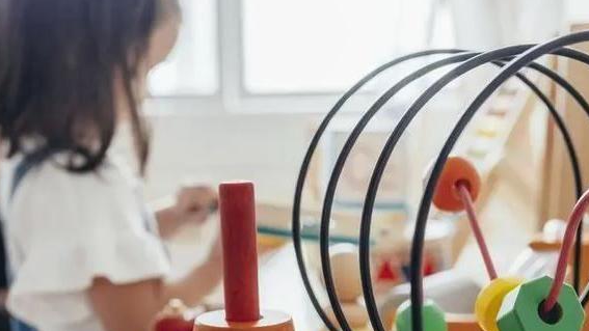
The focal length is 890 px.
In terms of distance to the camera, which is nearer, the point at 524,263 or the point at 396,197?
the point at 524,263

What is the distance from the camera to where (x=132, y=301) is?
3.38 feet

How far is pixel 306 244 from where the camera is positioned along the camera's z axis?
985 millimetres

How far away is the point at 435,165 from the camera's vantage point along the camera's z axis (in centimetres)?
26

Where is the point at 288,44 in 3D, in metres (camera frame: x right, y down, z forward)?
(-0.01, -0.27, 2.03)

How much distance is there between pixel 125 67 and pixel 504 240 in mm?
497

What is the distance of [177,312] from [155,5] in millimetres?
505

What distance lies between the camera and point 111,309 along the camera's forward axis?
1.03 m

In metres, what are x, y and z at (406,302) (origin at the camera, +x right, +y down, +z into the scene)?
(0.06, 0.08, 0.50)

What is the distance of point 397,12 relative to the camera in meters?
1.84

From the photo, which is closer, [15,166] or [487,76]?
[15,166]

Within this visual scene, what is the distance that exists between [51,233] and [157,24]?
279mm

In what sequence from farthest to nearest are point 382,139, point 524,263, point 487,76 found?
point 487,76 → point 382,139 → point 524,263

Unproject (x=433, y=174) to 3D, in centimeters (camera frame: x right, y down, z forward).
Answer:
(4, 0, 25)

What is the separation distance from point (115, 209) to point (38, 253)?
10 centimetres

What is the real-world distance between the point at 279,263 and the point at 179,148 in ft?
3.08

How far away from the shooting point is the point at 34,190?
1.04 m

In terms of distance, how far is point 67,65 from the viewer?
1.06 metres

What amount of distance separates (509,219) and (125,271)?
1.49 ft

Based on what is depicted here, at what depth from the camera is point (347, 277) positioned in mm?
644

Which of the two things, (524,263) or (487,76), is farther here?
(487,76)

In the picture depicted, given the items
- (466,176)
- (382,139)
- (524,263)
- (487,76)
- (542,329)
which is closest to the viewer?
(542,329)

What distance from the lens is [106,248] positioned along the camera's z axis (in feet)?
3.33
